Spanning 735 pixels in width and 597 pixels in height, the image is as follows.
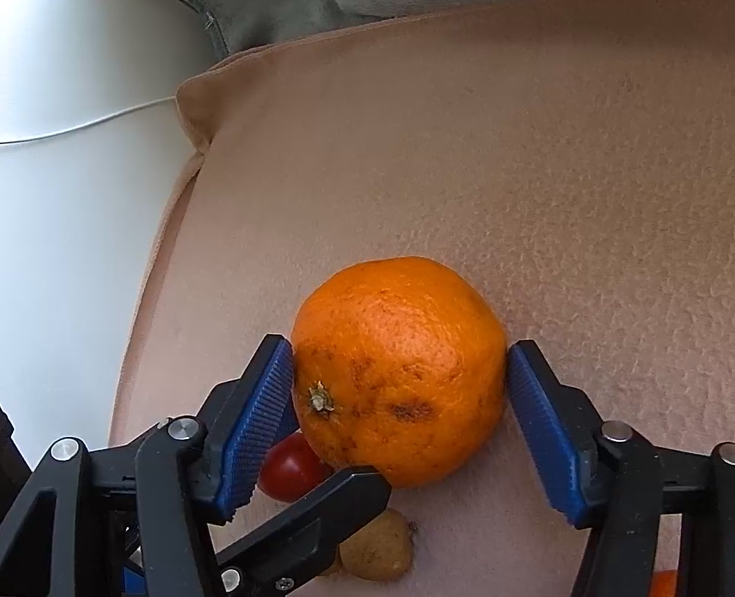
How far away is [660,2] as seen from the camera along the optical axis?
0.104 m

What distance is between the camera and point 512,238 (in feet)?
0.469

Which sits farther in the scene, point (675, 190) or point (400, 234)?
point (400, 234)

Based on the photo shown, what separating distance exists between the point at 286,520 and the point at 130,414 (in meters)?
0.276

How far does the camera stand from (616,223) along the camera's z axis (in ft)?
0.391

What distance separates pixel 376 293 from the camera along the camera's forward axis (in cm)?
11.9

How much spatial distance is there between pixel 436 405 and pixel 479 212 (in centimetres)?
8.0

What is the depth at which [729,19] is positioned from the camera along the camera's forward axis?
0.086 metres

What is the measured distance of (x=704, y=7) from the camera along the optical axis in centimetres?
9.1

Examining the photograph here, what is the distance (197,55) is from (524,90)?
0.272m

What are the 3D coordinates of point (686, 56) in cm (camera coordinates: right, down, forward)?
(11.5, -8.3, 10.3)

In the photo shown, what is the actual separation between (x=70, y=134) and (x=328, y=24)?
8.04 inches

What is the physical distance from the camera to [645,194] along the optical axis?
0.113 meters

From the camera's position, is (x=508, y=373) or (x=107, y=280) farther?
(x=107, y=280)

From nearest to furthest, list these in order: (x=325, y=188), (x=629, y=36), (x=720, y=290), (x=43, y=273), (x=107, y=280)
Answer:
(x=720, y=290), (x=629, y=36), (x=325, y=188), (x=43, y=273), (x=107, y=280)

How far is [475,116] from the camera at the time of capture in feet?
0.530

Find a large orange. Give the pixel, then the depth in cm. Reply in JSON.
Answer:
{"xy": [400, 368], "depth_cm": 10.8}

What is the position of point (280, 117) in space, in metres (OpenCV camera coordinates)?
(-0.058, -0.116, 0.257)
